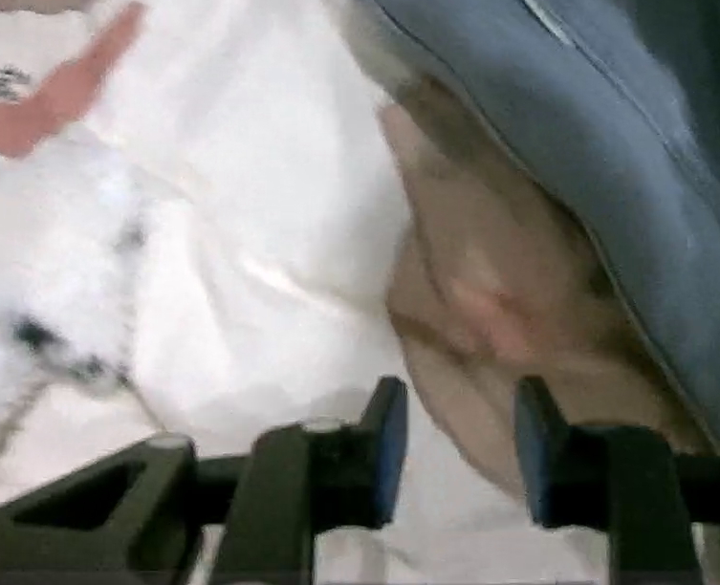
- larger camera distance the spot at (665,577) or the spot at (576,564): The spot at (576,564).
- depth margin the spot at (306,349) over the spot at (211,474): 0.129 metres.
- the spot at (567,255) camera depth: 0.228 metres.
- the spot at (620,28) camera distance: 0.213 metres.
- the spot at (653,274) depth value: 0.194 metres.
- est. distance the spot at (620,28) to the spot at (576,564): 0.175 metres.
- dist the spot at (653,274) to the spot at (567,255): 0.039 metres.
